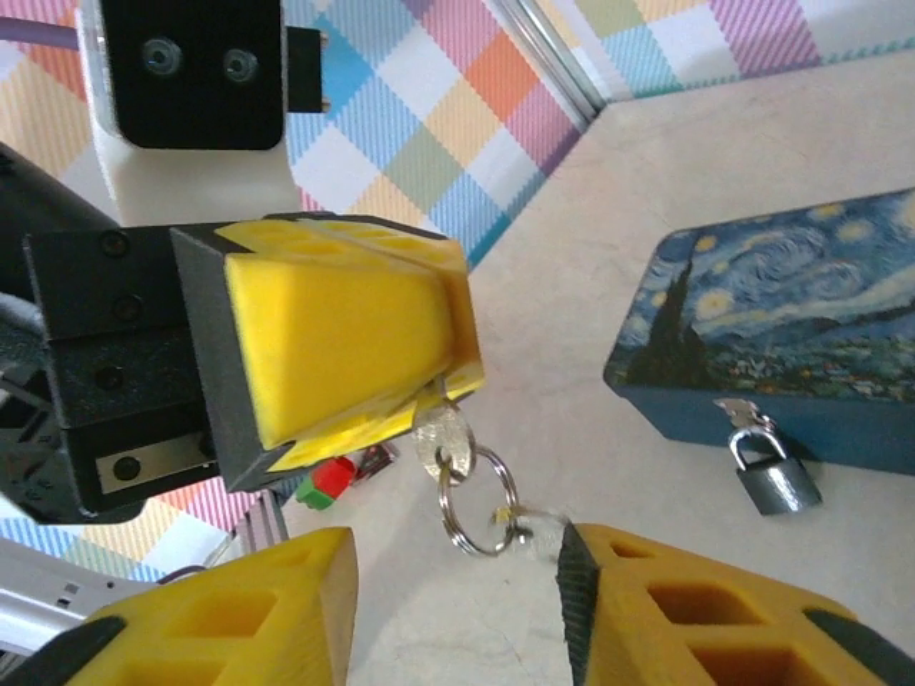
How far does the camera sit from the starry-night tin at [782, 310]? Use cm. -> 29.4 cm
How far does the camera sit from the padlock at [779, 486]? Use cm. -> 29.5 cm
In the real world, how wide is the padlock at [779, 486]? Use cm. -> 3.0 cm
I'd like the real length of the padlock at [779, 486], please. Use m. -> 0.050 m
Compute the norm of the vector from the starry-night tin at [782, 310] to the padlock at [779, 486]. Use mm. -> 93 mm
